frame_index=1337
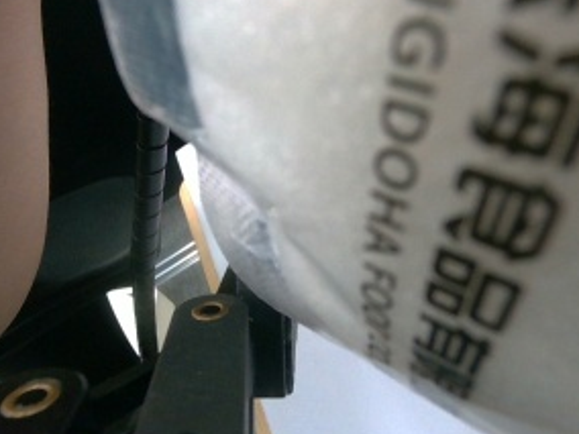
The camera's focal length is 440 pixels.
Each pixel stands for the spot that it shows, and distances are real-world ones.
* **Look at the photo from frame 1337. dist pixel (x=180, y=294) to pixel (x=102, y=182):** 975 millimeters
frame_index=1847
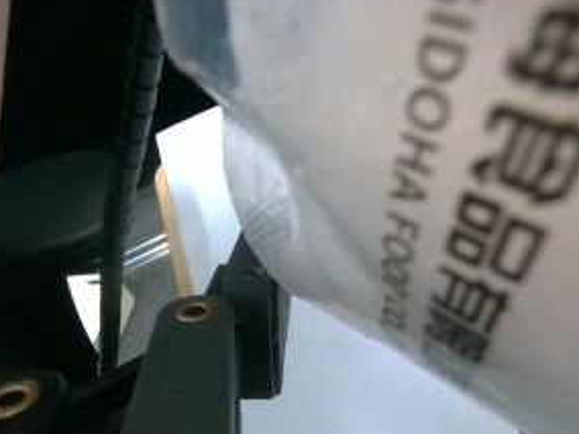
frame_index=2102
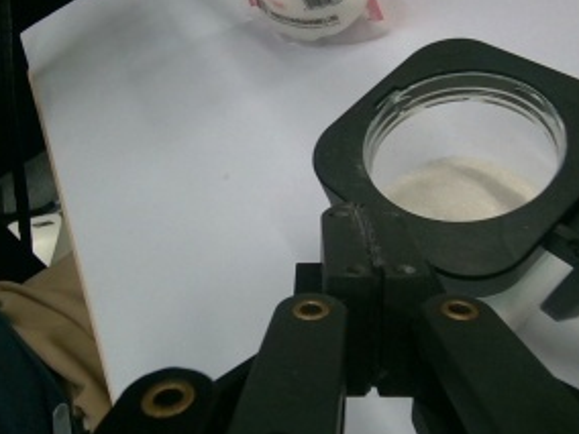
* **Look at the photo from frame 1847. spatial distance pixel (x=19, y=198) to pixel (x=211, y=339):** 232 millimeters
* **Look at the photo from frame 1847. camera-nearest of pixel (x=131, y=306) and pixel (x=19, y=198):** pixel (x=19, y=198)
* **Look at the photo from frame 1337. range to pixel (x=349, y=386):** 215 millimeters
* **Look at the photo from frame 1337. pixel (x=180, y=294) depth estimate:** 1238 millimeters
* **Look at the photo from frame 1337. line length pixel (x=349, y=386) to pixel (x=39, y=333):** 180 millimeters
